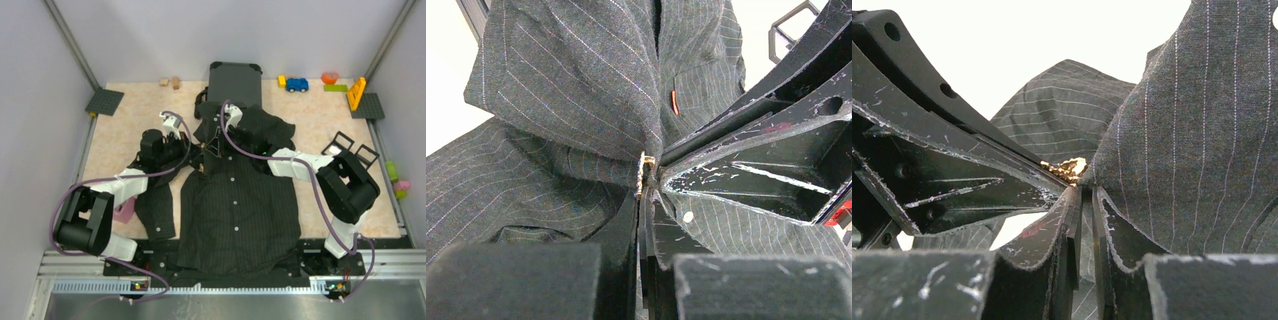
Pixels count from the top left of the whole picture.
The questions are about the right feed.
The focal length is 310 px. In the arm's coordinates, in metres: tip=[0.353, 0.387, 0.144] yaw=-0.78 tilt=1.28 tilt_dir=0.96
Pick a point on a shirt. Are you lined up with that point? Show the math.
Shirt: pixel (1232, 122)
Going straight down, the gripper lands at: (1157, 224)
Gap right in the picture ≈ 0.069 m
Gap up in the picture ≈ 0.029 m
Picture right, in the arm's axes = (cos(yaw), sin(yaw)) = (cos(-0.78), sin(-0.78)) = (0.711, -0.703)
Picture up, in the arm's axes = (-sin(yaw), cos(yaw)) = (0.703, 0.711)
Move = gap right · picture right + gap up · picture up = 0.069 · (0.711, -0.703) + 0.029 · (0.703, 0.711) = (0.069, -0.028) m
Target = tip + move = (0.353, 0.387) + (0.069, -0.028) = (0.422, 0.359) m
Distance to move = √(0.069² + (-0.028)²) = 0.074 m
Lined up (within 0.02 m)? 0.074 ≥ 0.02, so no
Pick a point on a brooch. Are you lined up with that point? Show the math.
Brooch: pixel (1067, 168)
Going straight down, the gripper lands at: (1157, 224)
Gap right in the picture ≈ -0.016 m
Gap up in the picture ≈ 0.018 m
Picture right, in the arm's axes = (cos(yaw), sin(yaw)) = (cos(-0.78), sin(-0.78)) = (0.711, -0.703)
Picture up, in the arm's axes = (-sin(yaw), cos(yaw)) = (0.703, 0.711)
Move = gap right · picture right + gap up · picture up = -0.016 · (0.711, -0.703) + 0.018 · (0.703, 0.711) = (0.001, 0.024) m
Target = tip + move = (0.353, 0.387) + (0.001, 0.024) = (0.354, 0.411) m
Distance to move = √(0.001² + 0.024²) = 0.024 m
Lined up (within 0.02 m)? 0.024 ≥ 0.02, so no
